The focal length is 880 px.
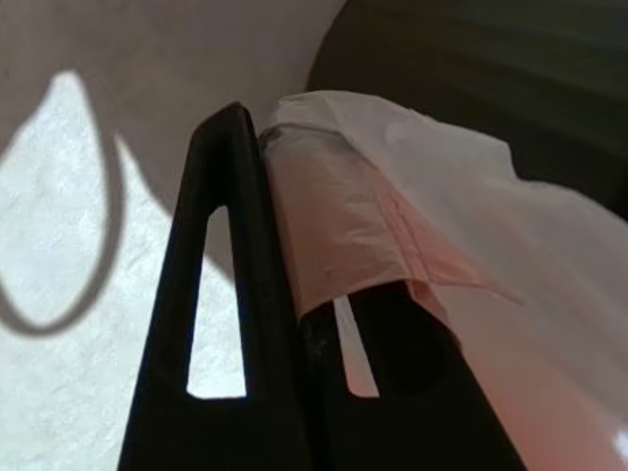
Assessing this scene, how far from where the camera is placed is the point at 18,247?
1.239 feet

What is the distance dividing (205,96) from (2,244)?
11.1cm

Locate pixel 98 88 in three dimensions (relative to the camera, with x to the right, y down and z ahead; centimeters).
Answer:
(-9.3, -6.3, 36.5)

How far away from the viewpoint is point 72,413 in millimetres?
410

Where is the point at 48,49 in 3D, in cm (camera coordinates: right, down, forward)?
(-11.2, -7.8, 35.5)

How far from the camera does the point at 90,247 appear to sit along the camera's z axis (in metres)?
0.386

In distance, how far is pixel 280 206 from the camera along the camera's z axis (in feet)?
0.392

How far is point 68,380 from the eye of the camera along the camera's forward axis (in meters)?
0.404

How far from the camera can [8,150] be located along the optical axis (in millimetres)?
364

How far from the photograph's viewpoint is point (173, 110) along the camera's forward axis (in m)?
0.376

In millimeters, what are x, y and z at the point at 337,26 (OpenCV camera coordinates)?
(9, -89, 373)

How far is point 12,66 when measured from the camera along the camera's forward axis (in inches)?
13.89

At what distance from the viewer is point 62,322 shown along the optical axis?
394mm
